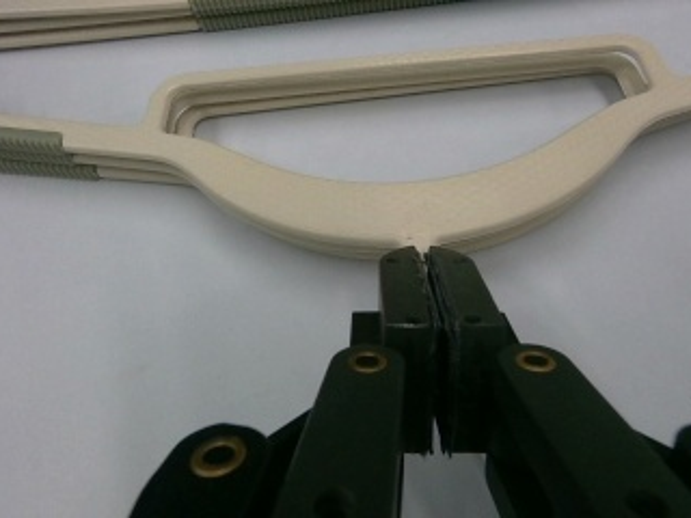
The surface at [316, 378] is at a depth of 99 millimetres.
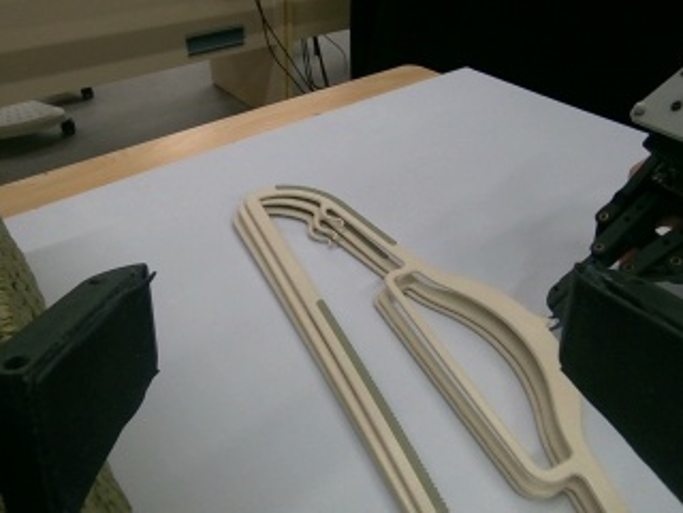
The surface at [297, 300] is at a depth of 320 millimetres.
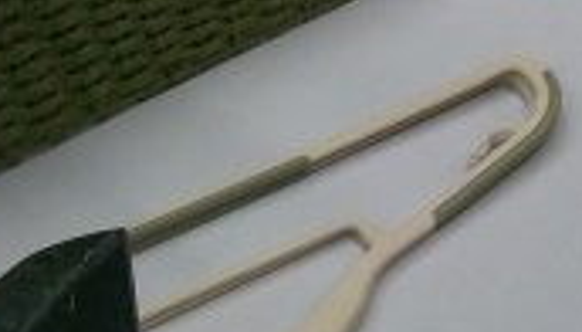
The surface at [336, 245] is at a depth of 320 millimetres.
